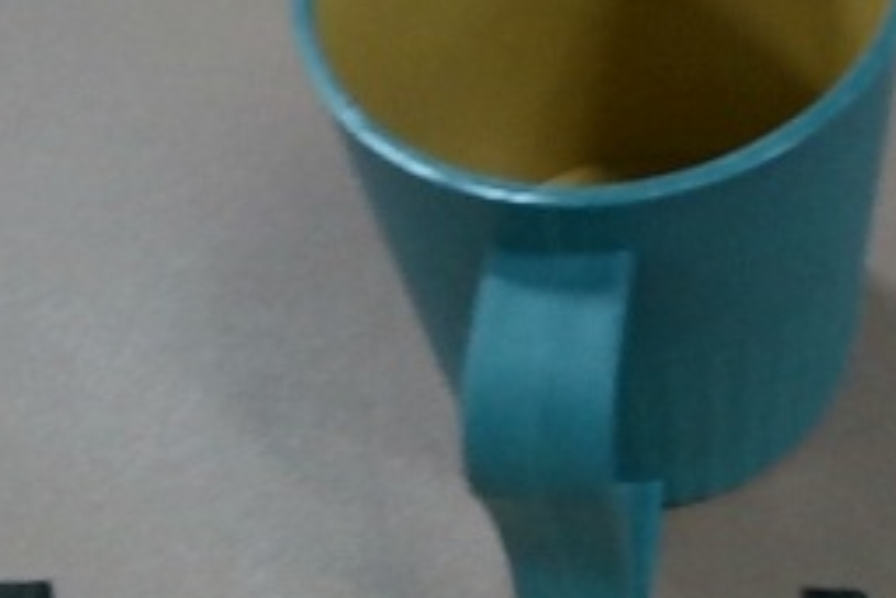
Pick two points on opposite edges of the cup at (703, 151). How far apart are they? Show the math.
True size: about 6.9 cm
Edge pixels: (401, 269), (893, 78)
Size in pixels = sqrt((893 - 401)^2 + (269 - 78)^2) = 528 px
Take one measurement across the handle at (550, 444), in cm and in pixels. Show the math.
True size: about 1.8 cm
Edge pixels: (466, 451), (616, 440)
Size in pixels = sqrt((616 - 466)^2 + (451 - 440)^2) = 150 px
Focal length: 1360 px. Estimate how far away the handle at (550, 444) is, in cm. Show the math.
Distance = focal length * true size / size in pixels = 1360 * 1.8 / 150 = 16.3 cm
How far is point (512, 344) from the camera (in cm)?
15.9
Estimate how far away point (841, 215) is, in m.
0.183
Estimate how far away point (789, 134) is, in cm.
15.8
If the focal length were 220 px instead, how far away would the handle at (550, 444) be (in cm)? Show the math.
Distance = focal length * true size / size in pixels = 220 * 1.8 / 150 = 2.6 cm
